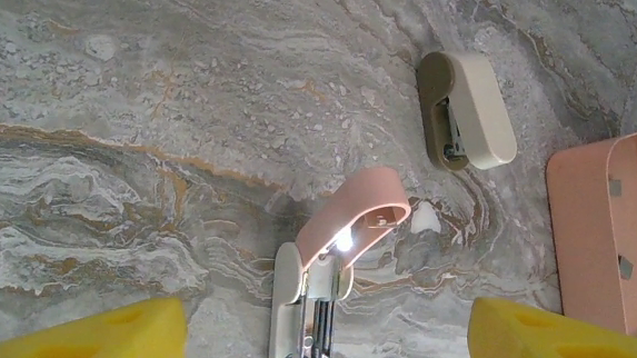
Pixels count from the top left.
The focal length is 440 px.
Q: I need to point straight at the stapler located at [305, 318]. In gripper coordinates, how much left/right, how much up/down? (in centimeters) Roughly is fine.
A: left by 1 / down by 7
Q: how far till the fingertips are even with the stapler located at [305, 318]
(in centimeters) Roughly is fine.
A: 7
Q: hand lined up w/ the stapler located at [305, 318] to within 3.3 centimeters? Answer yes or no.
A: no
